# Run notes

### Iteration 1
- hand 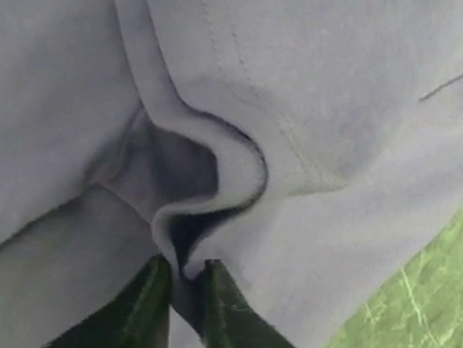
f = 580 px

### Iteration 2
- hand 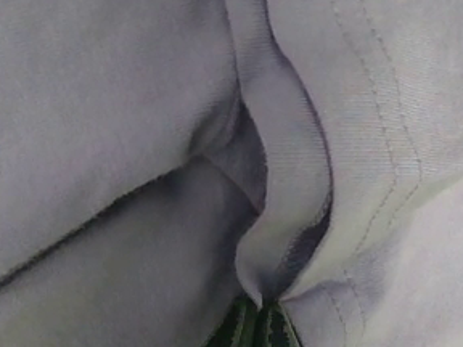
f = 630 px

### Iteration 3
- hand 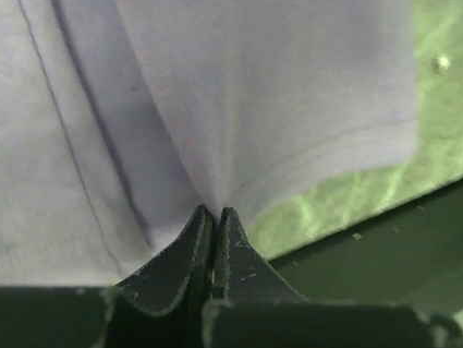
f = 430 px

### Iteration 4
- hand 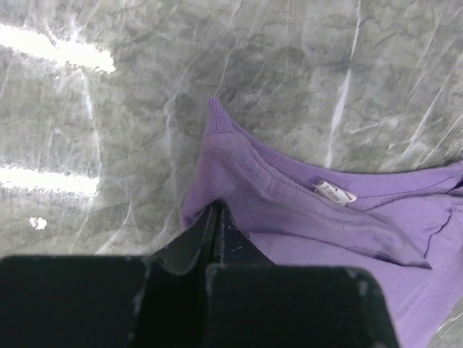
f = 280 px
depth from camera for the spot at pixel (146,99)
128 mm
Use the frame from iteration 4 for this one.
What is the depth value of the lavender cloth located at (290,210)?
161 mm
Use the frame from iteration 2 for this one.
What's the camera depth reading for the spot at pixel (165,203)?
134 mm
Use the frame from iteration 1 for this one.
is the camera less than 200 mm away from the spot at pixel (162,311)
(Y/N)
Y
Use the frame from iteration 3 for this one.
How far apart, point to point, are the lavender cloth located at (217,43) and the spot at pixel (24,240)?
98 mm
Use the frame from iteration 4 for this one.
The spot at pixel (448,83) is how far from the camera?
168 mm
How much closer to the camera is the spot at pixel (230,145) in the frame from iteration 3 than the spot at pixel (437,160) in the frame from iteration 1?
61 mm
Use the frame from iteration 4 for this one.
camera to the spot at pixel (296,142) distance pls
155 mm
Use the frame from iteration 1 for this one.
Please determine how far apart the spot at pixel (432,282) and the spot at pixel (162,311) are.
161 mm
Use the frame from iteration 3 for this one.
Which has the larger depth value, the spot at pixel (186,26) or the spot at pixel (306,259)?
the spot at pixel (306,259)
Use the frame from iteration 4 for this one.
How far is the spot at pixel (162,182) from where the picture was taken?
143 mm
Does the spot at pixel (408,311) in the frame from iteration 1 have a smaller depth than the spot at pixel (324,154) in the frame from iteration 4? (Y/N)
N
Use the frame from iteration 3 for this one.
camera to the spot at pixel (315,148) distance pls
187 mm
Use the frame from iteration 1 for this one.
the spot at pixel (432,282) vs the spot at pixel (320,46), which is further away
the spot at pixel (432,282)
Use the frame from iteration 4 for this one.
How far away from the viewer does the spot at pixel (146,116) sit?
131 mm
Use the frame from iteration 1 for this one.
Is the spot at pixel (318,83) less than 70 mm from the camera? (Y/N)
N
